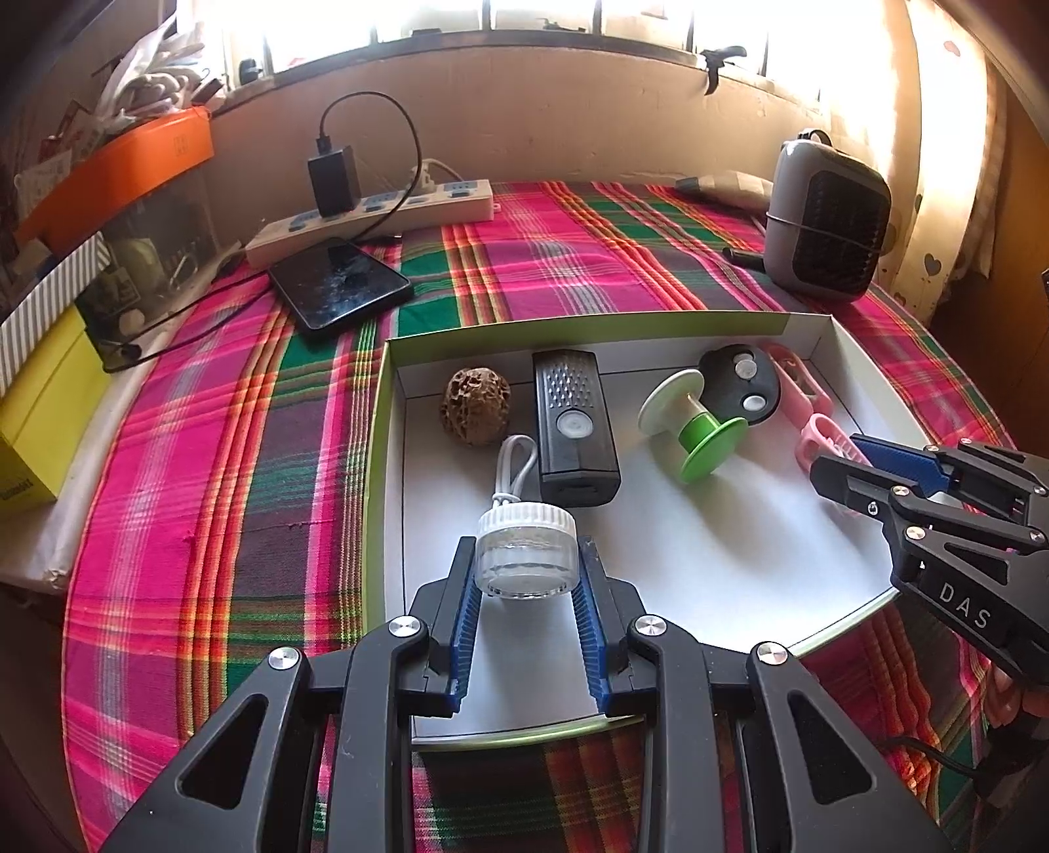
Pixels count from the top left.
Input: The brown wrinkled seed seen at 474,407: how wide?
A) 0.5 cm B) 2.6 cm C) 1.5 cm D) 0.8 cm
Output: B) 2.6 cm
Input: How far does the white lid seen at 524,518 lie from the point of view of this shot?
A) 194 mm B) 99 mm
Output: B) 99 mm
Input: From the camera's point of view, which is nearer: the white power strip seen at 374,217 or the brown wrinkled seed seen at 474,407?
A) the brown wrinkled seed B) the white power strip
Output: A) the brown wrinkled seed
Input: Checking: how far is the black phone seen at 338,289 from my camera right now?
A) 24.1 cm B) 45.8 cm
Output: A) 24.1 cm
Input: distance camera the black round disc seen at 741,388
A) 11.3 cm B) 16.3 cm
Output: B) 16.3 cm
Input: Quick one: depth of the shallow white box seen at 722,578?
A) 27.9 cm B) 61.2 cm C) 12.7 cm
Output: C) 12.7 cm
